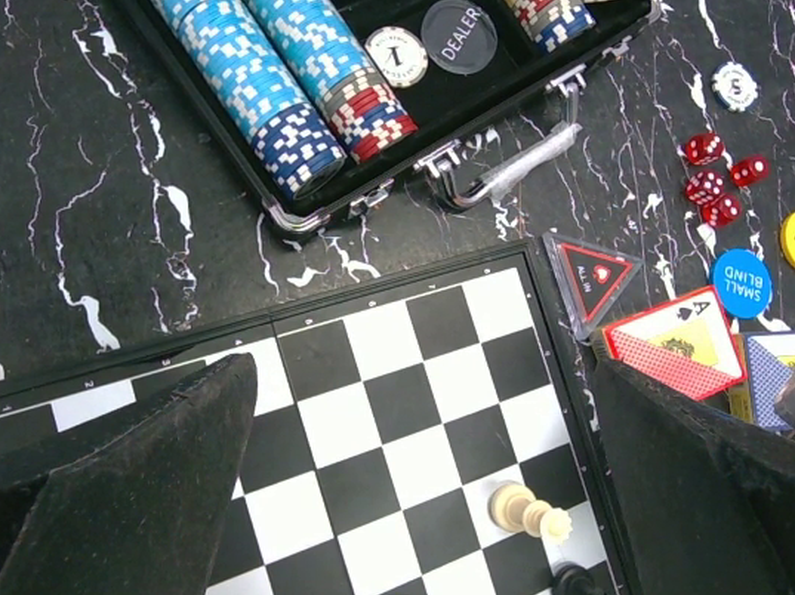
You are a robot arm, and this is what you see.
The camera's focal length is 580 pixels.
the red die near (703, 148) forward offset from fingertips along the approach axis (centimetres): 25.9
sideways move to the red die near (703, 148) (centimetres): 19.1 to the right
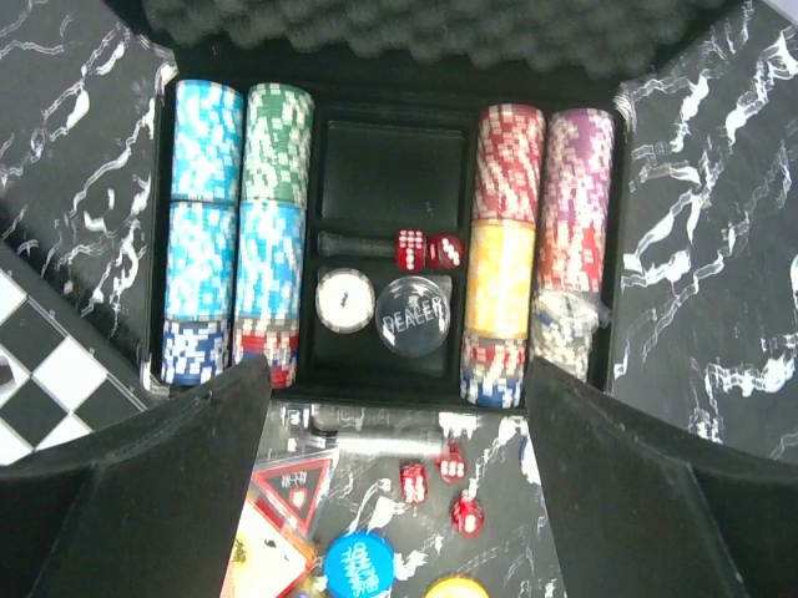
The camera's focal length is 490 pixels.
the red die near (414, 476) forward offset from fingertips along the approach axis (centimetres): 4.4
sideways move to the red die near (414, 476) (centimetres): 1.2 to the right
